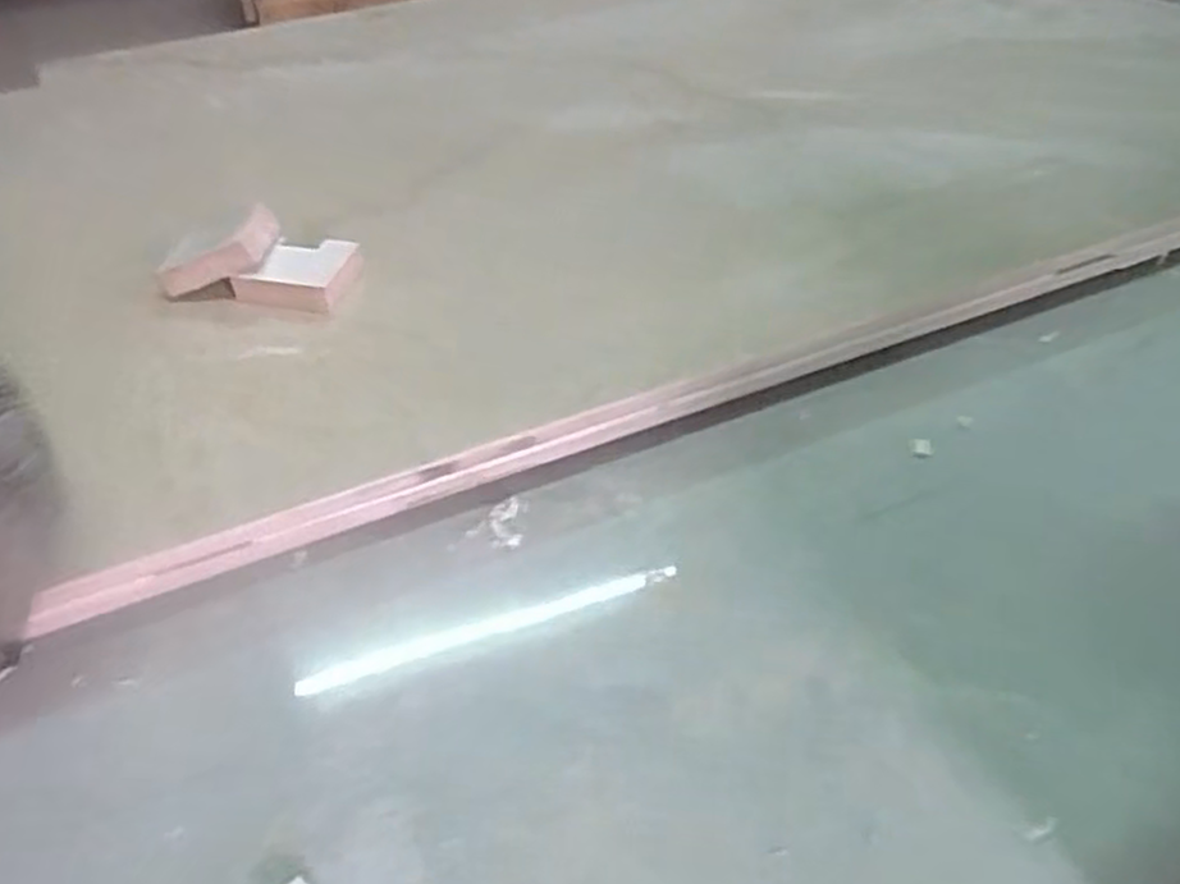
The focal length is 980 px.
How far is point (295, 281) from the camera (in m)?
0.479
